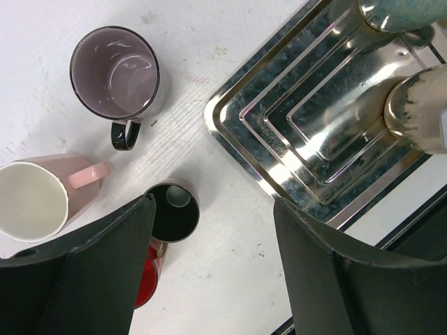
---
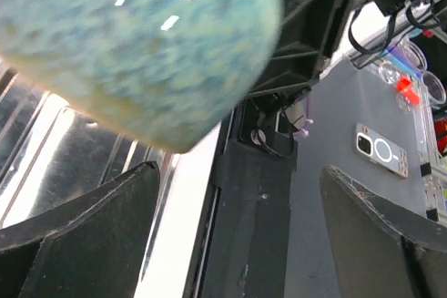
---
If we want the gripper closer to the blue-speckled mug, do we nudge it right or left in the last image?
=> Left
